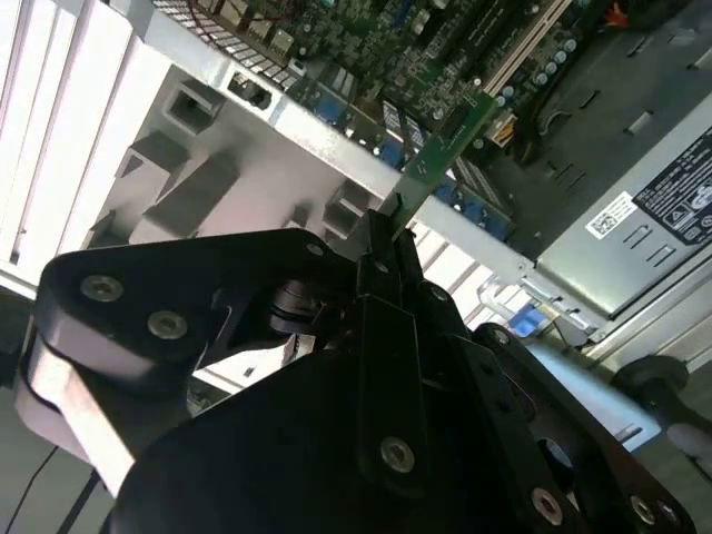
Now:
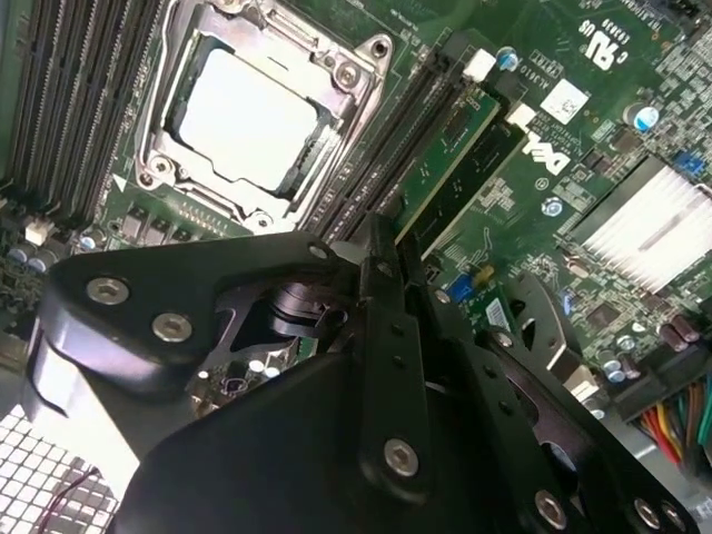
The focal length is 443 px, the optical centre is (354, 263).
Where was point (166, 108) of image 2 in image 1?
out of view
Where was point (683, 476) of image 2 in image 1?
[630, 40]
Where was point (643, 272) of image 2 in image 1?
out of view
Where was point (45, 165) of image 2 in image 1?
out of view
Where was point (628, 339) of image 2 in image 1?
out of view
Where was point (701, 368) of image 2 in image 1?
out of view
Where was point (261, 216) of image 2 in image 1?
out of view
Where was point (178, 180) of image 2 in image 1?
out of view
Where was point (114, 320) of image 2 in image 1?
on the gripper
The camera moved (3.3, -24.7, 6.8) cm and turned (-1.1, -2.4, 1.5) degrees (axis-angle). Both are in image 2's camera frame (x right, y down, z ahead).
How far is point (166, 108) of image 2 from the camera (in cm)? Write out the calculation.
Match in image 1: out of view, so can't triangulate
Estimated depth ≈ 16.5 cm
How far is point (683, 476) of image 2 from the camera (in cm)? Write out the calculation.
Match in image 1: (630, 40)
Lens distortion: small
With the camera's turn undone = (630, 40) rotated by (1.1, 2.4, -1.5) degrees = (653, 15)
Parallax in y = 15 − 476 = -461 px
Pixels from centre = 15 − 263 = -248 px
Depth = (focal length × move down − pixels from centre × move ahead) / parallax = (443 × (-24.7) − (-248) × 6.8) / (-461) = (-10942.1 − (-1686.4)) / (-461) = -9255.7 / (-461) = 20.1 cm
